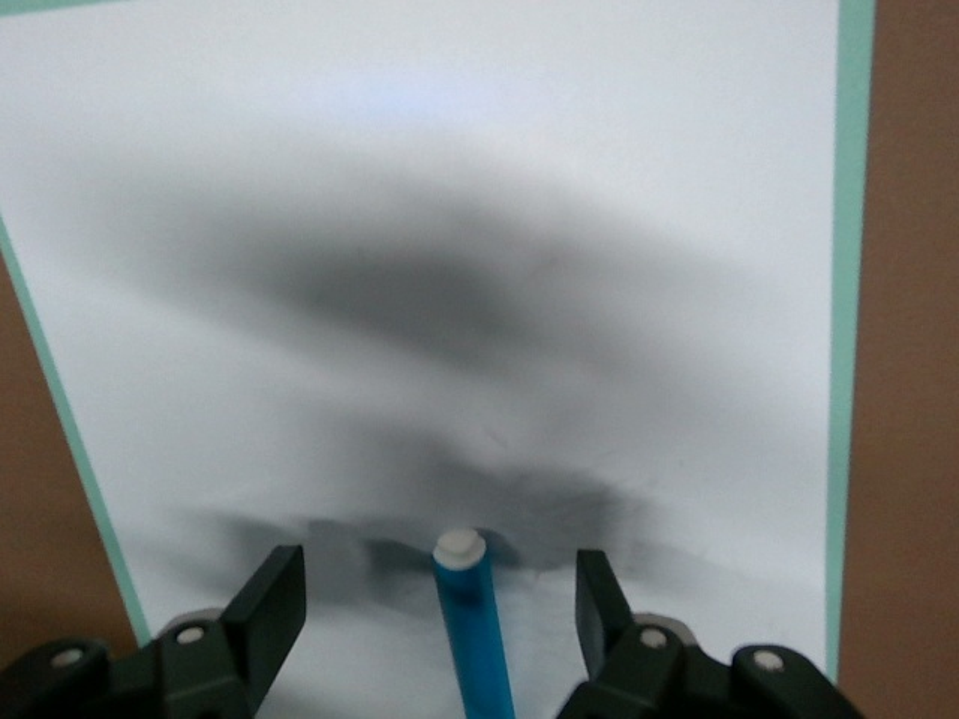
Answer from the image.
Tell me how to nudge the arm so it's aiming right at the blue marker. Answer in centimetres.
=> Adjust 0.8 cm right and 1.8 cm down.
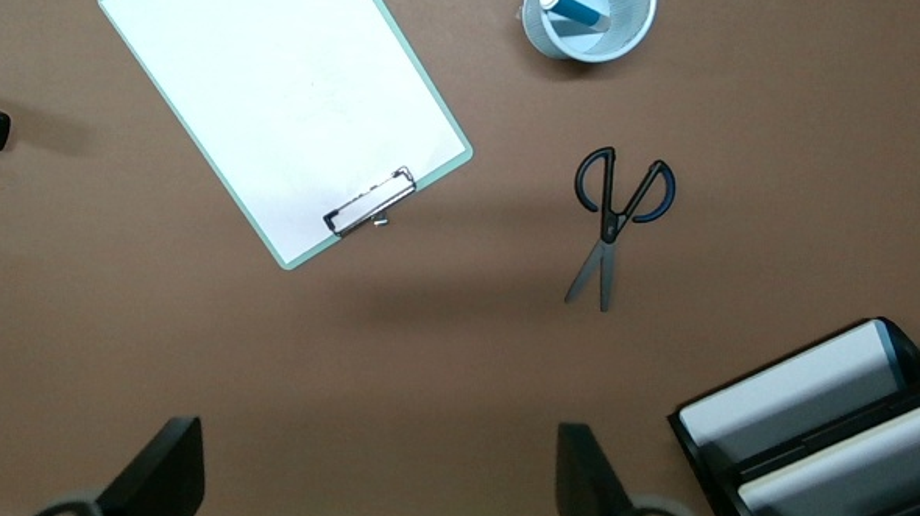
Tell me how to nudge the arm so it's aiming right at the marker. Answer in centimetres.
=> Adjust 13.3 cm right and 18.7 cm up.
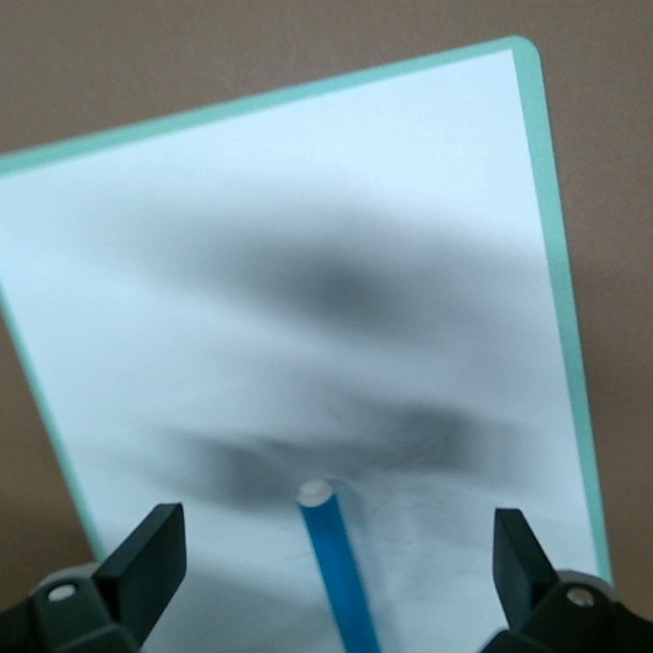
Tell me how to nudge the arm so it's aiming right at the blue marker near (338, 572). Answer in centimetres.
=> Adjust 0.6 cm left and 4.7 cm down.
